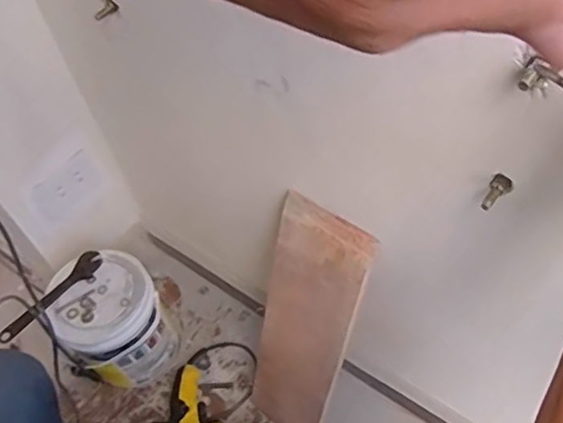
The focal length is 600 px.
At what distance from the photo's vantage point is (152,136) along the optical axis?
0.954 m

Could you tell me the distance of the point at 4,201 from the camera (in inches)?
39.02

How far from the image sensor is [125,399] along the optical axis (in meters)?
1.088

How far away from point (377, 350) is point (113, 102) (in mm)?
541

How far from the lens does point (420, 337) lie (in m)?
0.768

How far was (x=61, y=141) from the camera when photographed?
0.978 m

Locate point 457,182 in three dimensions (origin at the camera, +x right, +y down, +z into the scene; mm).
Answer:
(164, -27, 554)

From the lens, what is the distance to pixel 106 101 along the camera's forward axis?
94.6cm

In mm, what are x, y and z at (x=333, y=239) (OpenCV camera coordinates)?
(64, 34, 739)

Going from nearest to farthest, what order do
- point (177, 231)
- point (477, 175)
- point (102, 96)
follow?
1. point (477, 175)
2. point (102, 96)
3. point (177, 231)

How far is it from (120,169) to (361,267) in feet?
1.639

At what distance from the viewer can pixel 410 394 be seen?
33.17 inches

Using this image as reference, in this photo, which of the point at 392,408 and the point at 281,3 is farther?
the point at 392,408

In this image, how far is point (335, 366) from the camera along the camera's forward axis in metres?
0.846

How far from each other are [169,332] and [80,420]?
0.219 meters

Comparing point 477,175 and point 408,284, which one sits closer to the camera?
point 477,175

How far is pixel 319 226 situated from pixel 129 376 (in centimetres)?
51.0

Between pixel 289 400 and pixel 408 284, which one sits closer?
pixel 408 284

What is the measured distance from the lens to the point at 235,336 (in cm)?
114.7

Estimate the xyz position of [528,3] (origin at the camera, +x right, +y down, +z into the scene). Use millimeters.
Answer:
(58, -49, 139)

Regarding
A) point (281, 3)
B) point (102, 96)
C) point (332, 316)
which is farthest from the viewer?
point (102, 96)

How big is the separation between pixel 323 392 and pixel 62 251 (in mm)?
552

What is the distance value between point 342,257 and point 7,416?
1.294 feet
